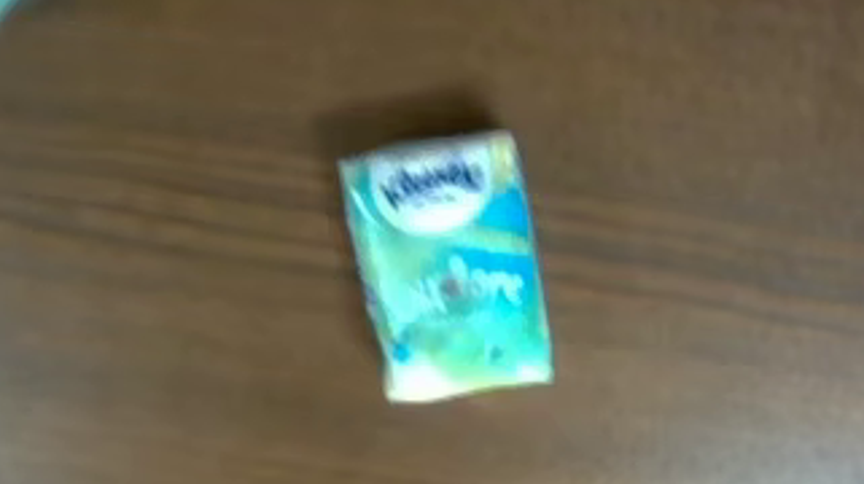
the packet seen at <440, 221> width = 5 cm
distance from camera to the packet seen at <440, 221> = 26 cm
